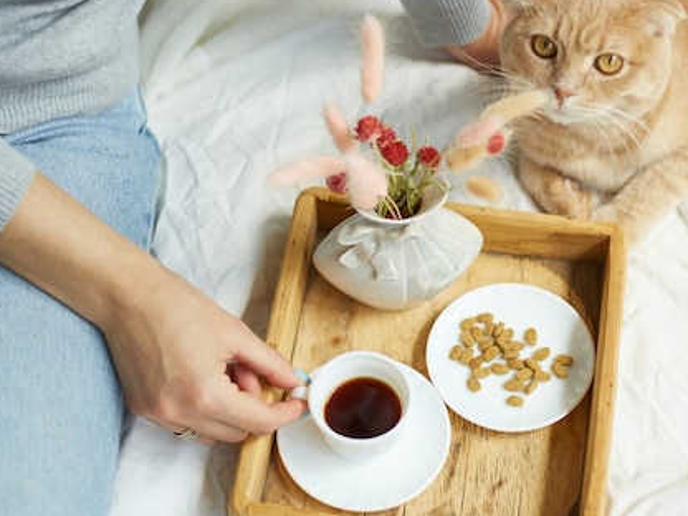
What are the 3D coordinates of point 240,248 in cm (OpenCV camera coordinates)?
(-15, -1, 135)

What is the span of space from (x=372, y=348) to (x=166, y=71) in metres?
0.61

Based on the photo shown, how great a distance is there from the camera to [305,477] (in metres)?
1.09

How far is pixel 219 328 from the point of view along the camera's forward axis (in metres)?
1.03

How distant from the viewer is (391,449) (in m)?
1.10

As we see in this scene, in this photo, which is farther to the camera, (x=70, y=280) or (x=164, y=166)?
(x=164, y=166)

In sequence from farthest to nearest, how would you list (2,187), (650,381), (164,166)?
(164,166) > (650,381) > (2,187)

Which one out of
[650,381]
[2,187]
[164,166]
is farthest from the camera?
[164,166]

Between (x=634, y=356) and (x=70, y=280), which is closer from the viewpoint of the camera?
(x=70, y=280)

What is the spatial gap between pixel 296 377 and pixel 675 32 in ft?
2.48

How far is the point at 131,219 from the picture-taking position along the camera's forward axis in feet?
3.95

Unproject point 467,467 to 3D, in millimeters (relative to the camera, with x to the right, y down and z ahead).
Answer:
(148, 251, 1117)

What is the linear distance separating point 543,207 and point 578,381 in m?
0.33

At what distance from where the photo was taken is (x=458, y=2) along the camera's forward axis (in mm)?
1365

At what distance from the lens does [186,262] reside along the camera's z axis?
1.34m

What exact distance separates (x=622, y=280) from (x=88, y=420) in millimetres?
673

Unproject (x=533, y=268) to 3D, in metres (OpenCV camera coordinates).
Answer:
(0.26, 0.01, 1.29)

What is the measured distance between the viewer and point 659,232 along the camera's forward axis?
1.38m

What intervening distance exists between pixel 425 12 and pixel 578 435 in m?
0.65

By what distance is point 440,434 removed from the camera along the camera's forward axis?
112 centimetres

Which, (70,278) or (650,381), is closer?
(70,278)

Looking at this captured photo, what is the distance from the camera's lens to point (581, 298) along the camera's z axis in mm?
1260

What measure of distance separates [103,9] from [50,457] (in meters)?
0.51
